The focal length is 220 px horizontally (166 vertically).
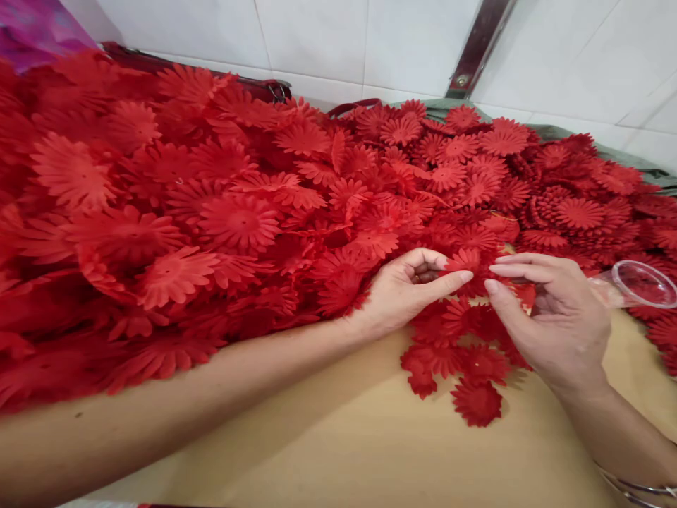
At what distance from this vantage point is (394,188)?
273 mm

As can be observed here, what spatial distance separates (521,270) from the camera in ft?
0.498

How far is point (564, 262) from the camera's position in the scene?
0.150m

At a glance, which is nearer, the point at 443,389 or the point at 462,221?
the point at 443,389

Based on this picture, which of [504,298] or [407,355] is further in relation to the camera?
[407,355]

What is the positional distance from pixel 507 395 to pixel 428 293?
0.162m

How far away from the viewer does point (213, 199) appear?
0.190 metres

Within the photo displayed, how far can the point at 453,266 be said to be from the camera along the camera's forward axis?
0.195m

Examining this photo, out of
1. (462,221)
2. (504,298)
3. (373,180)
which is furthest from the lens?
(462,221)

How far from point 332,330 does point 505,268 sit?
15.9 centimetres

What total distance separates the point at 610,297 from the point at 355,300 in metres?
0.336

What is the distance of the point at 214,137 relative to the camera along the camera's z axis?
8.06 inches

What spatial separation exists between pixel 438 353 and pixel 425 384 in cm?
3.6

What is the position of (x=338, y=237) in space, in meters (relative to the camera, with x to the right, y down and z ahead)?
(0.001, -0.022, 0.229)

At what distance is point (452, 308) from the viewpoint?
0.591ft

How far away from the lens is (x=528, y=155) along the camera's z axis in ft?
0.969

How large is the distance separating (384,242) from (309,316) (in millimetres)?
112

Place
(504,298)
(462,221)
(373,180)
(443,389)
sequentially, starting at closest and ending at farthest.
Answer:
(504,298)
(443,389)
(373,180)
(462,221)

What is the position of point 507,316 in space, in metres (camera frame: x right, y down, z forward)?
(0.137, 0.068, 0.156)

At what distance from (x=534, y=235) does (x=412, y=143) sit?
24.0 cm

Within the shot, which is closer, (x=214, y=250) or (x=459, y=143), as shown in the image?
(x=214, y=250)

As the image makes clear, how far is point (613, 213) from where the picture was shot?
22.9 centimetres

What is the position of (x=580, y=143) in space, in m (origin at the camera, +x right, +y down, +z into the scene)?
(0.364, -0.224, 0.273)
